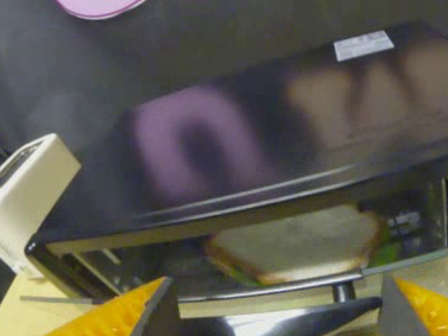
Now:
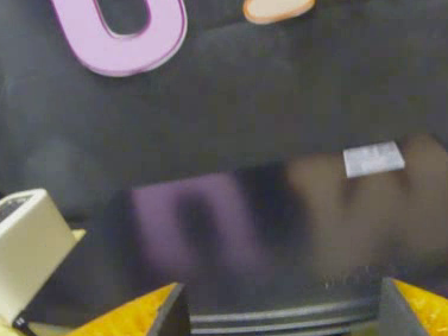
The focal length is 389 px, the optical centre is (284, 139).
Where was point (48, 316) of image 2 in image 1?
[58, 236]
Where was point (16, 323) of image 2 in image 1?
[29, 249]
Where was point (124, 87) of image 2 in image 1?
[113, 27]
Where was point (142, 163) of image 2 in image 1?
[142, 94]
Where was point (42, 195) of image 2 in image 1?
[51, 139]
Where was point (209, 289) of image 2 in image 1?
[209, 181]
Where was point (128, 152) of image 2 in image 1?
[130, 89]
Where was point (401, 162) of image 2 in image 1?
[390, 44]
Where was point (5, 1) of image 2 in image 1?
out of view
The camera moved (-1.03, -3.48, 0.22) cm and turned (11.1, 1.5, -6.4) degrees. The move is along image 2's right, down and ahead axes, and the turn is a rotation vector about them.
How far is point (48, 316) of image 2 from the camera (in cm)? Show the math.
Match in image 1: (58, 236)
Lens distortion: too large to triangulate
Estimated depth ≈ 19.0 cm
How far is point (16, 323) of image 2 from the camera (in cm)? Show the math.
Match in image 1: (29, 249)
Lens distortion: too large to triangulate
Estimated depth ≈ 18.1 cm
